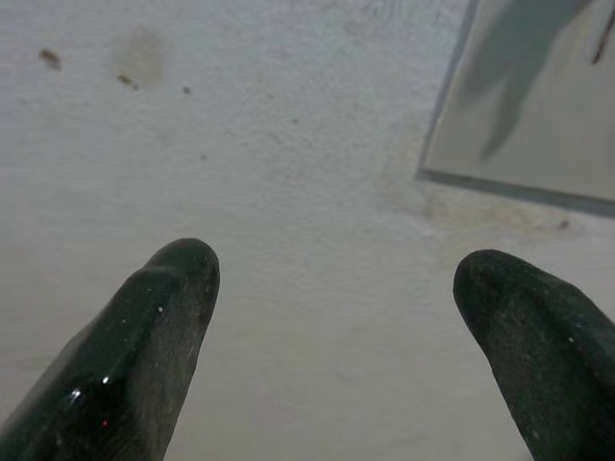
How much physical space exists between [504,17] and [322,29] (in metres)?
0.089

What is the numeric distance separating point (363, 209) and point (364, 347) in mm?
102

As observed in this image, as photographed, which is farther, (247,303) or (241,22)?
(247,303)

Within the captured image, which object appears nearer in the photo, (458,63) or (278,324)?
(458,63)

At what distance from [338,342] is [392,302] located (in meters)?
0.047

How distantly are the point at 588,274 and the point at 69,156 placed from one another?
322 mm

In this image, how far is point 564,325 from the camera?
6.6 centimetres

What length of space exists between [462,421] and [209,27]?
12.55 inches

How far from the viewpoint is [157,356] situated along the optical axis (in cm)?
6.5

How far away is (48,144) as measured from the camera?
20.8 centimetres

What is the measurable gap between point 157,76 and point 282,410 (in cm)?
24.1

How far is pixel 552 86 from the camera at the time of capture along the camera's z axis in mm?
200

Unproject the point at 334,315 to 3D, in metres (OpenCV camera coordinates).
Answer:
(0.016, 0.058, 0.258)

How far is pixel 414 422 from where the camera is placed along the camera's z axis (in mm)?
299

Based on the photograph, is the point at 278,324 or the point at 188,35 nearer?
the point at 188,35

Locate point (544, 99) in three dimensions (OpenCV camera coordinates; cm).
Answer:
(12.4, -6.8, 20.3)

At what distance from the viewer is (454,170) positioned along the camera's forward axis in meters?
0.219

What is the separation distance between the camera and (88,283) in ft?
0.798

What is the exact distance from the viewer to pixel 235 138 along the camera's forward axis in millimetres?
210

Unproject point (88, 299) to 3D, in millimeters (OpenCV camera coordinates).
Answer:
(-142, 46, 248)

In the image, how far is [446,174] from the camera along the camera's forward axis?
0.220 metres
